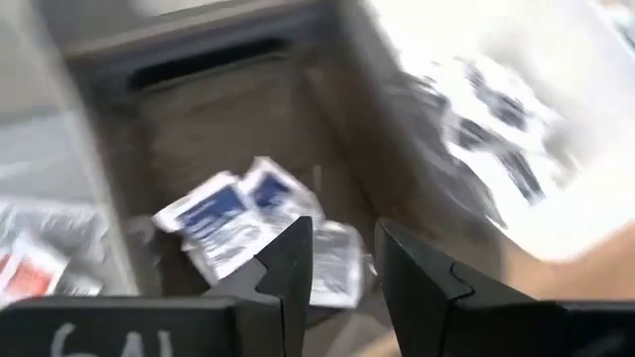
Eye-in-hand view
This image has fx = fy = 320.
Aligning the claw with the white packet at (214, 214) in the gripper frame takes 67 mm left and 21 mm down.
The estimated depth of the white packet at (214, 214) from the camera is 174 mm.
